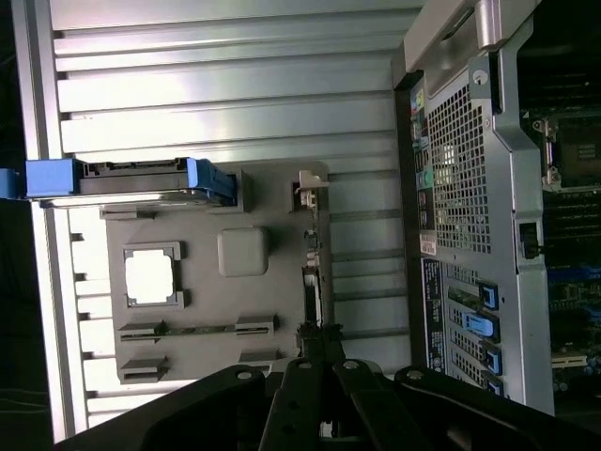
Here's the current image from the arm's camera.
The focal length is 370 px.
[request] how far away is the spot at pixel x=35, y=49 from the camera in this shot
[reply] 363 millimetres
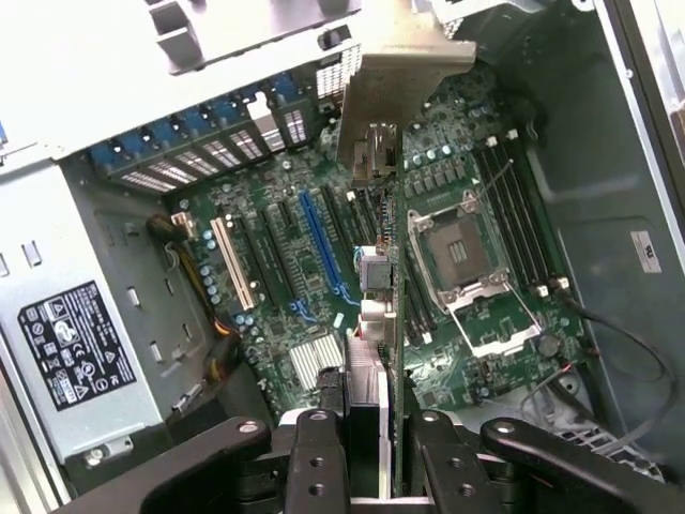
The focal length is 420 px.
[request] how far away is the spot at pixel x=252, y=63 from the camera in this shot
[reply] 235 millimetres
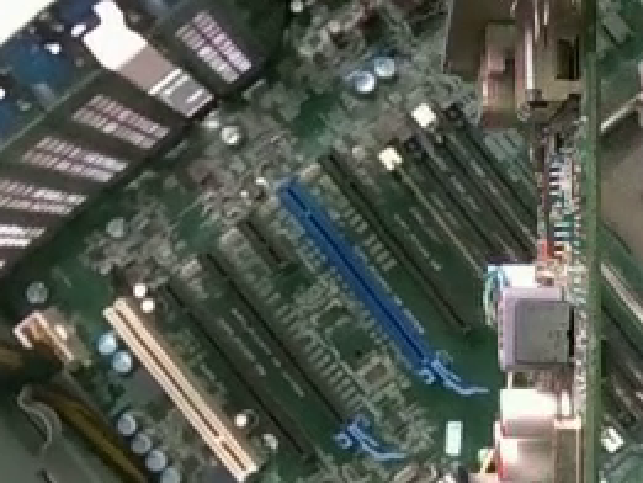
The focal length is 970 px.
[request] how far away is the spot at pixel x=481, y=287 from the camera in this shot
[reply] 383 millimetres
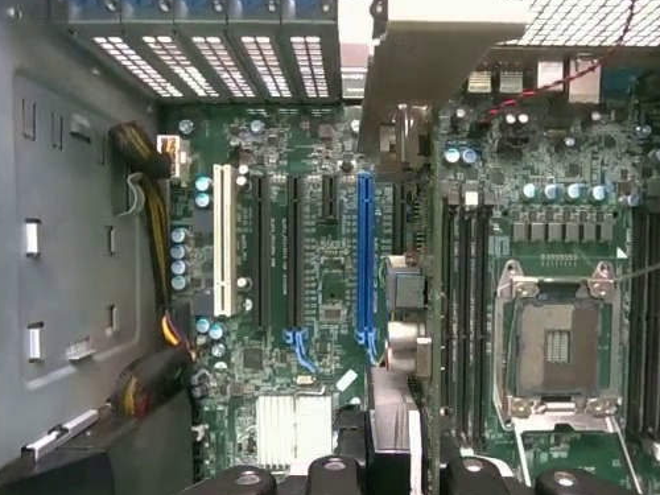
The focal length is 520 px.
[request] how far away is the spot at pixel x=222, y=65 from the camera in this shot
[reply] 250 millimetres
